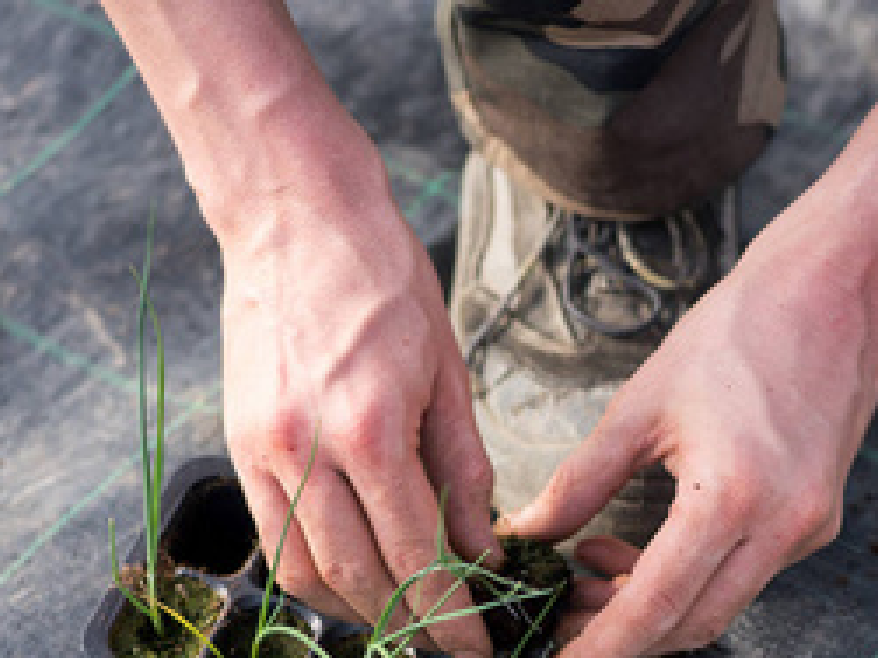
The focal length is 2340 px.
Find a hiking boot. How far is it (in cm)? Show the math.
Position in the image: (571, 327)
Edge pixels: (582, 533), (585, 218)
Size in the image = sqrt((585 - 582)^2 + (533 - 218)^2) = 315 px
Real size: about 14.0 cm
Depth = focal length * real size / size in the image = 2340 * 14.0 / 315 = 104.0 cm
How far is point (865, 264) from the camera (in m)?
0.869
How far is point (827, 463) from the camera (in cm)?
84.6
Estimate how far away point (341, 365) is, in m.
0.831
